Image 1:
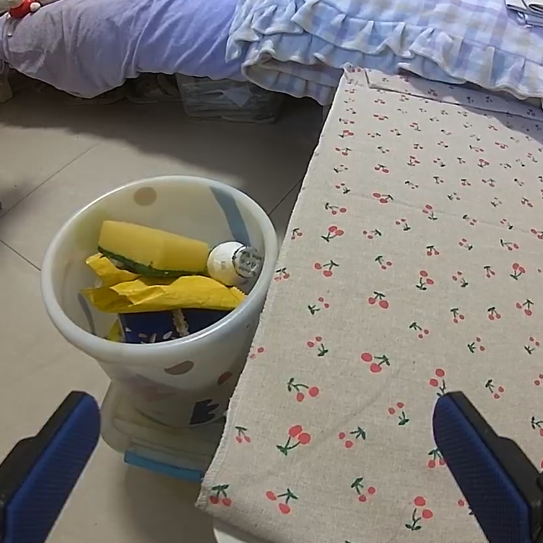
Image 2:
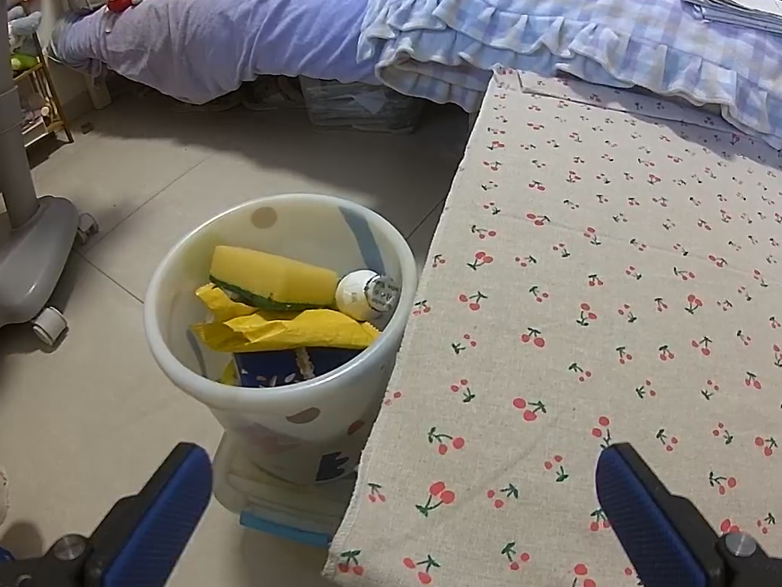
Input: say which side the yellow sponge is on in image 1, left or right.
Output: left
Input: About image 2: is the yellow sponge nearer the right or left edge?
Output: left
